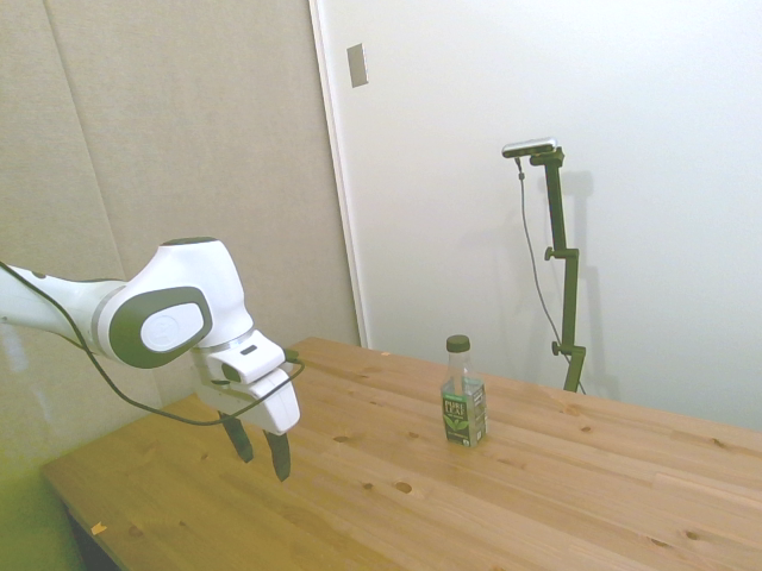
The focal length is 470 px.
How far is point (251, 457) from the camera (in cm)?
70.7
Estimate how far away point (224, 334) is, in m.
0.576
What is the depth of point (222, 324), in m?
0.573
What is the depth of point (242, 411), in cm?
62.2
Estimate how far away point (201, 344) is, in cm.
58.7
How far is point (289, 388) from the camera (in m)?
0.583
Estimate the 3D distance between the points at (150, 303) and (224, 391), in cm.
19.3
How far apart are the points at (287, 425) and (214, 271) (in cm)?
20.6
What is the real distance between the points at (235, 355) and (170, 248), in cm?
14.7
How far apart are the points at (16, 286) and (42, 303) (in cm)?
3.2
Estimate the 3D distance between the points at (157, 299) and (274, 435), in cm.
23.5
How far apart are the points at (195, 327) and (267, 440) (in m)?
0.193
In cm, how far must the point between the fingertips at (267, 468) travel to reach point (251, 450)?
4.3
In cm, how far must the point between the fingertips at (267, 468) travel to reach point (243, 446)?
4.9
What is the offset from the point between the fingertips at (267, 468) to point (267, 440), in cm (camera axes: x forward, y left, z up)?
-5.8, -1.4, 5.9
